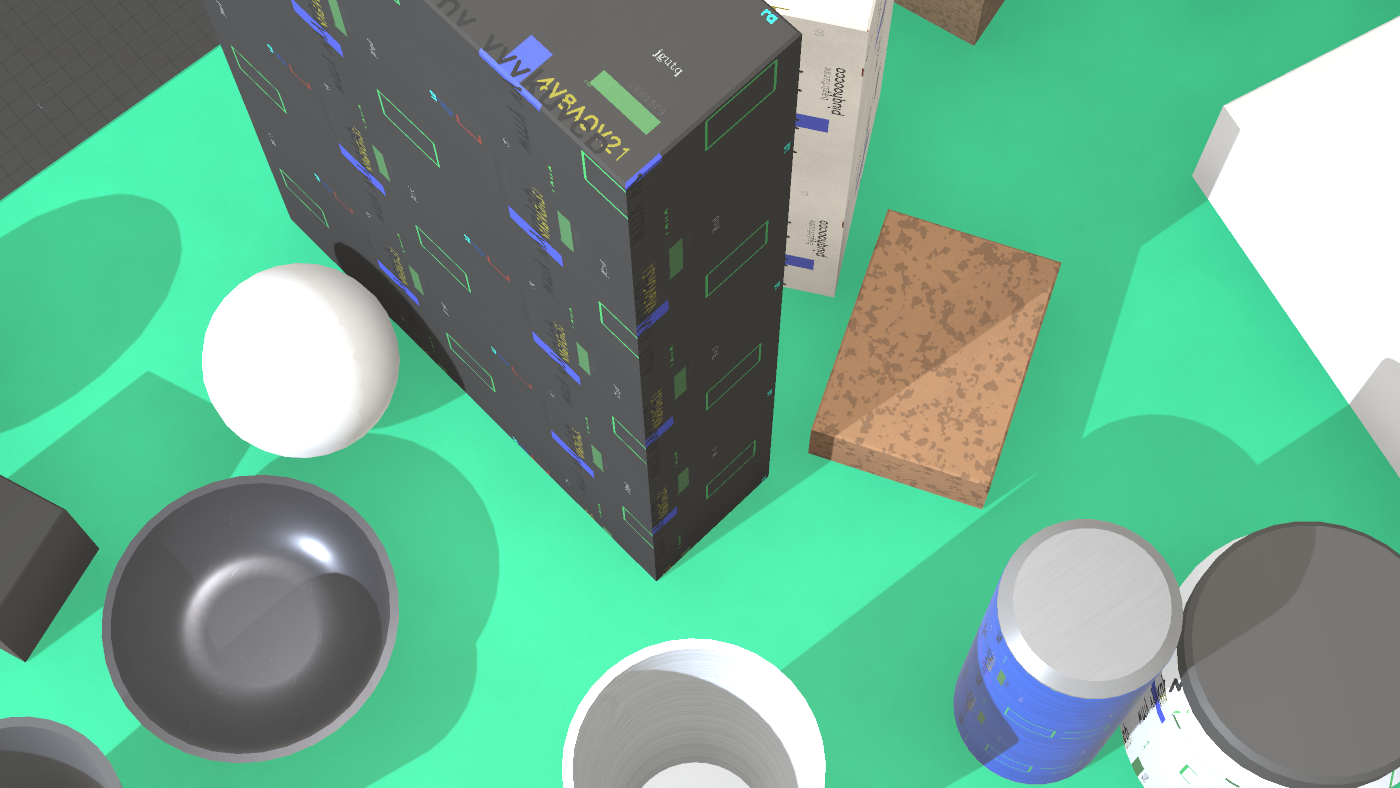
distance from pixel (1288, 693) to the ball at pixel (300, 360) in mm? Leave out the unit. 330
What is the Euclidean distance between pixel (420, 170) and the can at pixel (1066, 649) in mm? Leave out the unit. 225
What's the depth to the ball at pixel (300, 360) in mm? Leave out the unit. 754
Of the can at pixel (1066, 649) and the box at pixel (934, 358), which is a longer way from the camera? box
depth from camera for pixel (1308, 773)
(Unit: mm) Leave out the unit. 667
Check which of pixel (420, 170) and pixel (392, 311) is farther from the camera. pixel (392, 311)
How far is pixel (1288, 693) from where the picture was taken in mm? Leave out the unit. 675
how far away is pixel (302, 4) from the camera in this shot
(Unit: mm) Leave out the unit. 605
